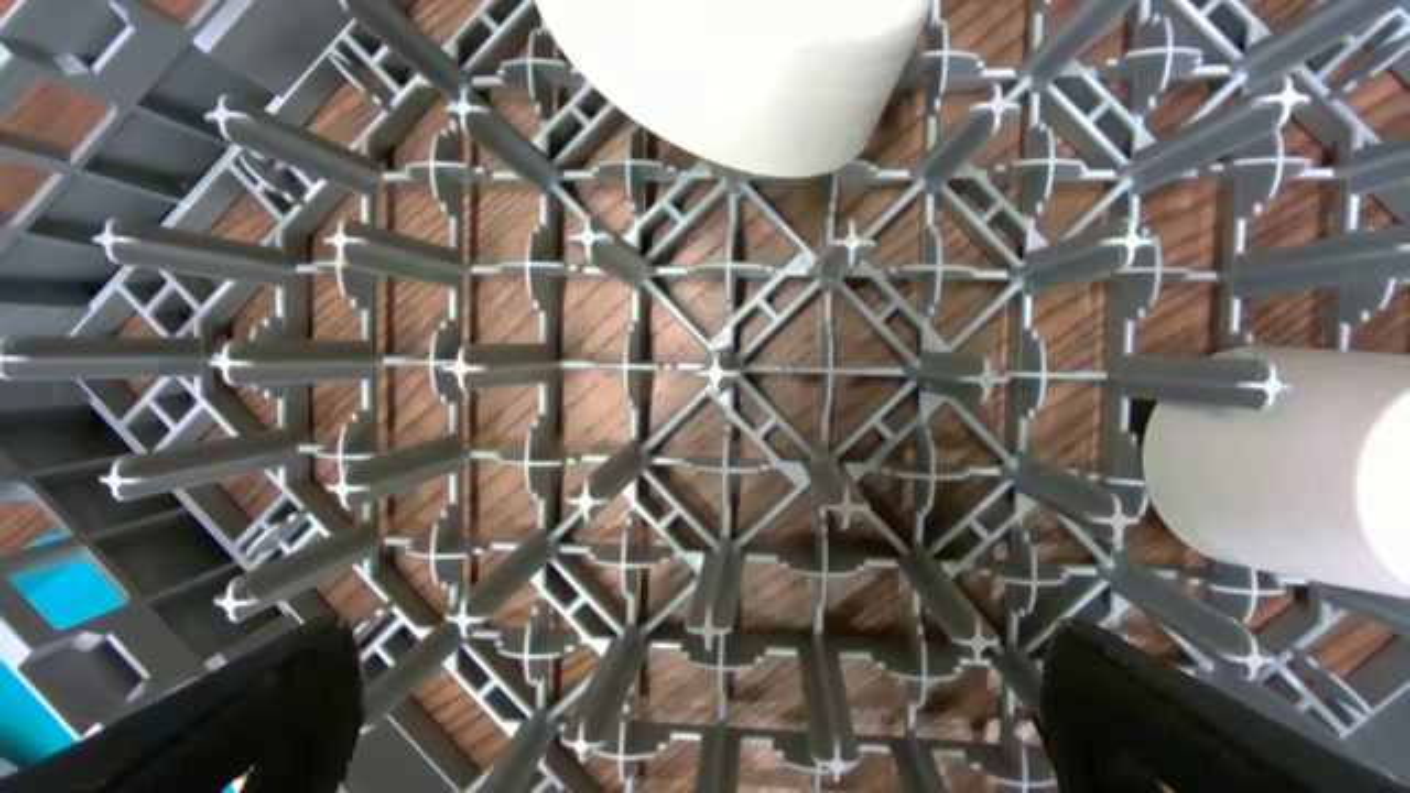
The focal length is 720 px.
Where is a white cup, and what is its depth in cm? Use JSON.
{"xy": [1281, 483], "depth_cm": 18.8}
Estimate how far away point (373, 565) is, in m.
0.296
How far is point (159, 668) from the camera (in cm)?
24.2
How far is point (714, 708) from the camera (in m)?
0.297
